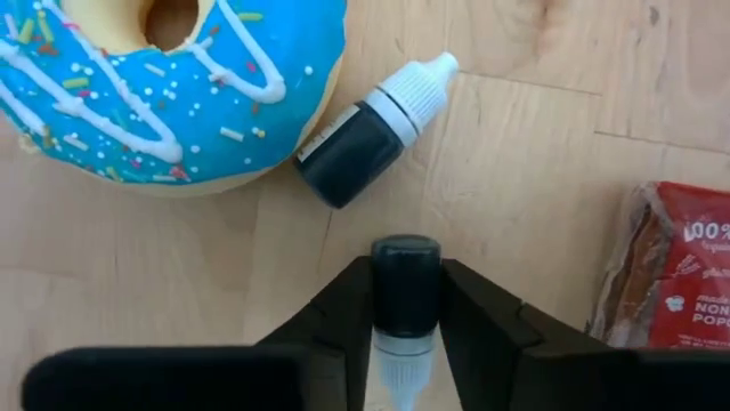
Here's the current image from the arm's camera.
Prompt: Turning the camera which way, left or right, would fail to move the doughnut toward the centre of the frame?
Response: right

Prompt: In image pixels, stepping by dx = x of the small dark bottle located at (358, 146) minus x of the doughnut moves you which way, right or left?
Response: right

